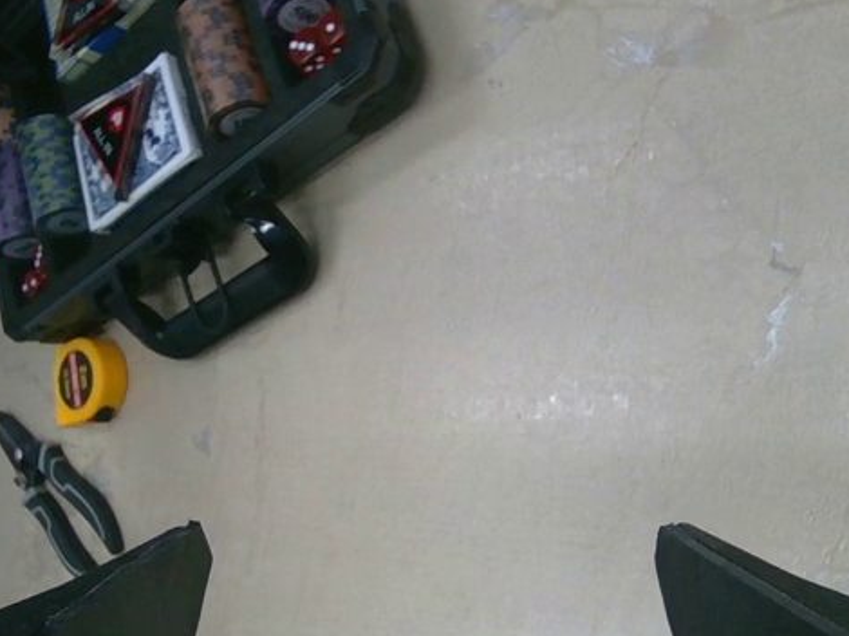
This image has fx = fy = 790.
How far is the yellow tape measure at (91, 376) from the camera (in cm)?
51.7
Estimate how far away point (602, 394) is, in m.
0.345
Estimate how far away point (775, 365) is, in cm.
30.7
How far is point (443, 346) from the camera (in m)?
0.391
